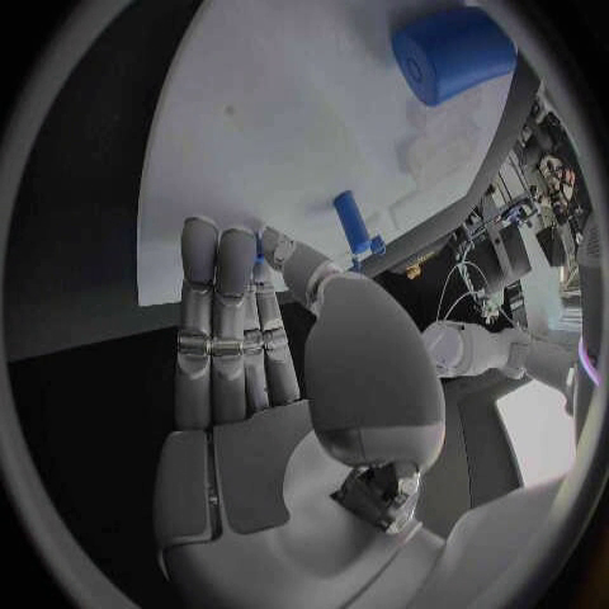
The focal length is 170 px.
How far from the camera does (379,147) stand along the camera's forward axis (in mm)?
98

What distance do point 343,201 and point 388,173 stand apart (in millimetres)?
59

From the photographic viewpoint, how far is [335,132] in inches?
3.17

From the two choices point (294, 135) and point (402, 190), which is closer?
point (294, 135)

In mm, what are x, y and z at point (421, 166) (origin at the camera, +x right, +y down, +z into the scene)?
(121, -109, 123)

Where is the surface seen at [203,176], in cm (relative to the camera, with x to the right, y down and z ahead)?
(-5.2, -5.4, 7.3)

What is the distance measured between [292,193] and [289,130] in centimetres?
4.4

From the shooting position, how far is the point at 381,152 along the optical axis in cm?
10.3

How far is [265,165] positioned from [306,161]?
0.026 m

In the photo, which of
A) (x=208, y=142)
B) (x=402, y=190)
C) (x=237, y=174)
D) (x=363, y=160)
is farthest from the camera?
(x=402, y=190)

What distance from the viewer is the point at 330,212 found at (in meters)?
0.156

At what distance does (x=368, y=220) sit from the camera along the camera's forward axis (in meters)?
0.199

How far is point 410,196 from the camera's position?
17.1cm

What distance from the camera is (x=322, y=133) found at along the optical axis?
0.079 meters

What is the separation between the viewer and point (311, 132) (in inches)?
3.02

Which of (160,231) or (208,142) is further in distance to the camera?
(160,231)

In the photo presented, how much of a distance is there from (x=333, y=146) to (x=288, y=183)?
3.5cm

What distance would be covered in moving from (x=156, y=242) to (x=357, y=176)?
6.19 inches

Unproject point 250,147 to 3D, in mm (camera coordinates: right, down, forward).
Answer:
(-26, -65, 72)

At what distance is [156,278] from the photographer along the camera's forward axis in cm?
12.1

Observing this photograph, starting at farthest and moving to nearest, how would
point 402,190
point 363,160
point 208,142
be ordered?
point 402,190 > point 363,160 > point 208,142

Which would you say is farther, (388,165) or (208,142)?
(388,165)
